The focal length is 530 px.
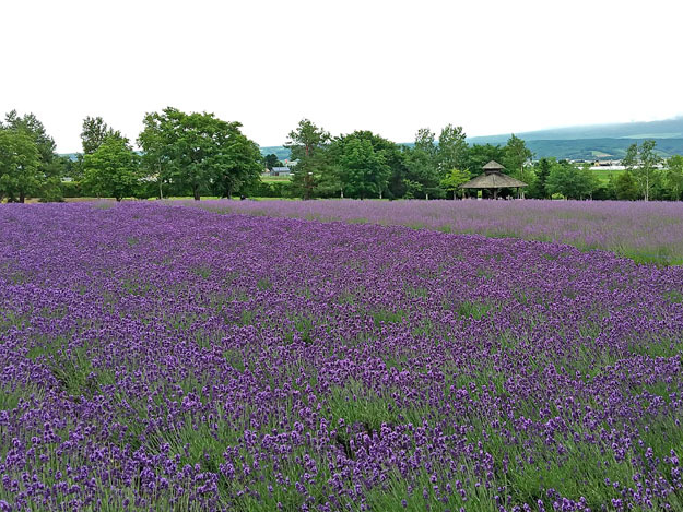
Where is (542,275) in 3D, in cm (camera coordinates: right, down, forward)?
(222, 22, 560)

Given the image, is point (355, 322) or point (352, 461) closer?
point (352, 461)

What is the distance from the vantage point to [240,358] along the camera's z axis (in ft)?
11.4

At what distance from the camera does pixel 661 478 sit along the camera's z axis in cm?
181

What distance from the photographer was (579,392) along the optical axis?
2570 millimetres

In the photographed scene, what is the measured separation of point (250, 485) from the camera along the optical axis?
83.1 inches

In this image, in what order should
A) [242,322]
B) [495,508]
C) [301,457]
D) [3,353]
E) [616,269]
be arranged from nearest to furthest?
[495,508]
[301,457]
[3,353]
[242,322]
[616,269]

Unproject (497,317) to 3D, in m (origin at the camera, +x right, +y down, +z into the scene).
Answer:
(1.24, 0.48, 4.06)

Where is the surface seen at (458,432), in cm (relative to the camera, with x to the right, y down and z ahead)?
(53, 79, 232)

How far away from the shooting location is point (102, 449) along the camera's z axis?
2.29 m

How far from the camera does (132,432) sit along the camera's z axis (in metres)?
2.64

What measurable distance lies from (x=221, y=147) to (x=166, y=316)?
42787 millimetres

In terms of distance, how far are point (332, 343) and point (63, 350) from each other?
182cm

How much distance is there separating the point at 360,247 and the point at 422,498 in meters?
6.77

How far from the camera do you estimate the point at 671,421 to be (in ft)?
7.24

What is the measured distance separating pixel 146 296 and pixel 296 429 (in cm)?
329

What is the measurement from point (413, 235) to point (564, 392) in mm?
7413

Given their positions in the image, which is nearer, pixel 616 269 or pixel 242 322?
pixel 242 322

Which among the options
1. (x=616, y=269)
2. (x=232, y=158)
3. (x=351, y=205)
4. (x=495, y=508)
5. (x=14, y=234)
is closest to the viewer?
(x=495, y=508)

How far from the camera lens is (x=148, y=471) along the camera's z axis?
2.15 metres

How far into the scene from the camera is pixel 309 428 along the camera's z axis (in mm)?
2534

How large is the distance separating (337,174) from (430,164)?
10308mm

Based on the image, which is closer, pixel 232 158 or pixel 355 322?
pixel 355 322
